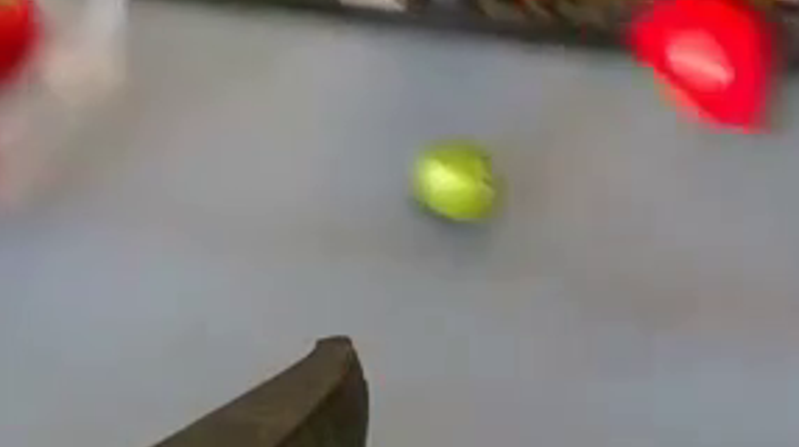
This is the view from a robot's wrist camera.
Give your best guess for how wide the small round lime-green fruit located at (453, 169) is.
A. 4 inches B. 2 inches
B
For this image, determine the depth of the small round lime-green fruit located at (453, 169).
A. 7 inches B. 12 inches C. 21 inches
C
